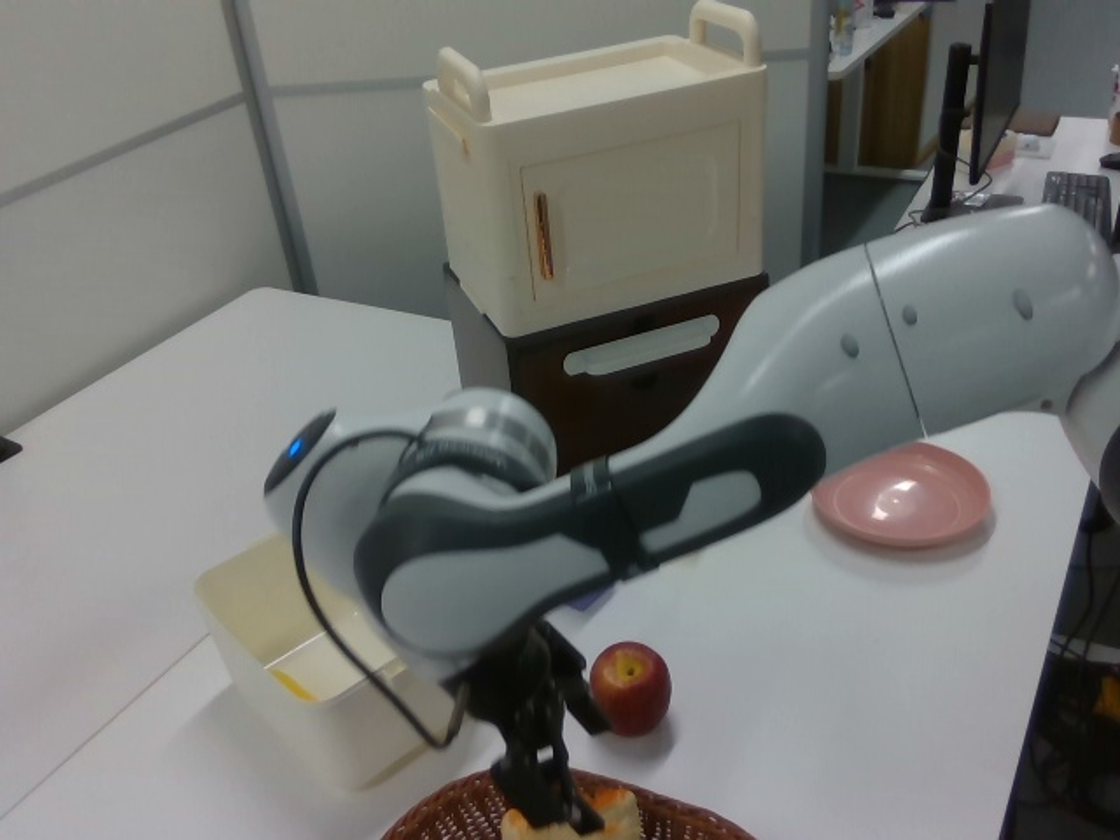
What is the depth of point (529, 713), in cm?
74.2
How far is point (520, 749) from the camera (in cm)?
72.5
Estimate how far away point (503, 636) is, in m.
0.579
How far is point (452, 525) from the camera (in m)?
0.548
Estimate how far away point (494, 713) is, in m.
0.726
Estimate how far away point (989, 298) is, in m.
0.518
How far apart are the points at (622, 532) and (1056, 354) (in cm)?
23.0
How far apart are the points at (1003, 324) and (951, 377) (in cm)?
3.5
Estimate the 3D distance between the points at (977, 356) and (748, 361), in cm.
11.1
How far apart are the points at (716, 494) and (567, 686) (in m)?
0.310
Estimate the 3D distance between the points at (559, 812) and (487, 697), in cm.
9.1
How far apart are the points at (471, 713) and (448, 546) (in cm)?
23.2
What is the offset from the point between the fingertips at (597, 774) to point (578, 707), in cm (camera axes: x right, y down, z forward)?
-1.4, -4.3, 2.6
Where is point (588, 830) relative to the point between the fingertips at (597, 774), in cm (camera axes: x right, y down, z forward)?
-0.8, 2.2, -5.3
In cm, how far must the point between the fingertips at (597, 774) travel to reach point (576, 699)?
5.8
